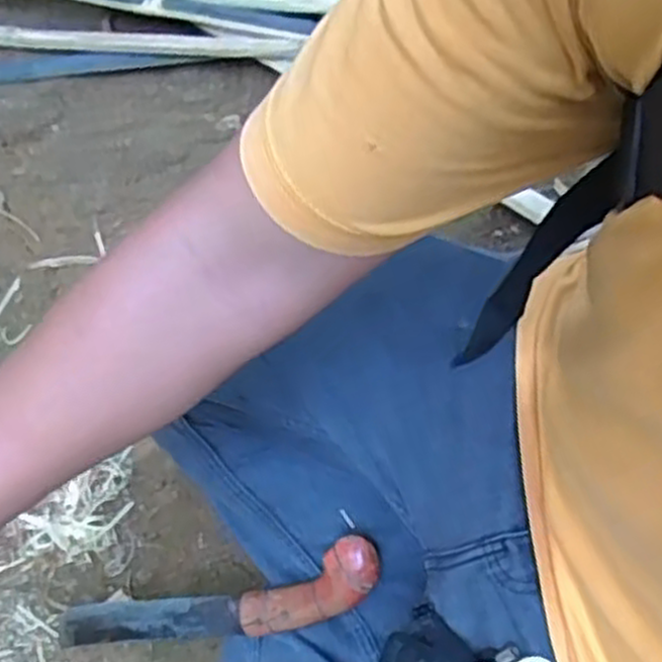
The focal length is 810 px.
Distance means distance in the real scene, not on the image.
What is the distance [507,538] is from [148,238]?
0.931 ft

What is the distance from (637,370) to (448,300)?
256 millimetres

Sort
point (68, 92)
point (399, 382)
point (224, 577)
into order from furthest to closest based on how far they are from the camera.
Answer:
point (68, 92)
point (224, 577)
point (399, 382)

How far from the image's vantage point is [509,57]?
0.278 m

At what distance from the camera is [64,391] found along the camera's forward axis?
0.379m

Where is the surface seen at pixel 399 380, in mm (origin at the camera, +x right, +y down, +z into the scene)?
(47, 35, 557)

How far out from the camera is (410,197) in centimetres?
32.7

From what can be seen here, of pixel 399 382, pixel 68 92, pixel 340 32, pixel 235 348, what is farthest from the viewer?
pixel 68 92

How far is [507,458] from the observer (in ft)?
1.667

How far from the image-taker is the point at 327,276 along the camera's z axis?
0.379 meters

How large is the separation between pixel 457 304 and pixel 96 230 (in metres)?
0.551

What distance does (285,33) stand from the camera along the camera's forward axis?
0.980m

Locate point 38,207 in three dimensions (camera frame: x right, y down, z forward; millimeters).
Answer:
(-356, -148, 986)

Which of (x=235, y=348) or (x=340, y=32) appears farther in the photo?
(x=235, y=348)

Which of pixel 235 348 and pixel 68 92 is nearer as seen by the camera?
pixel 235 348

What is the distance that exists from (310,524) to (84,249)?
50.1 centimetres

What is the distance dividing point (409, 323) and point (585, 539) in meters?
0.194

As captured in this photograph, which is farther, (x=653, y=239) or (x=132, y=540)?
(x=132, y=540)

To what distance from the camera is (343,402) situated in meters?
0.568

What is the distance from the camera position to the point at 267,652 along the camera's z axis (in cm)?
63.5

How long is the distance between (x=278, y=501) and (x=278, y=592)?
7.4 centimetres

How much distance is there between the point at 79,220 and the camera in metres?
0.963

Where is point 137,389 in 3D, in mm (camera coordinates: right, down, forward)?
(-93, 29, 385)
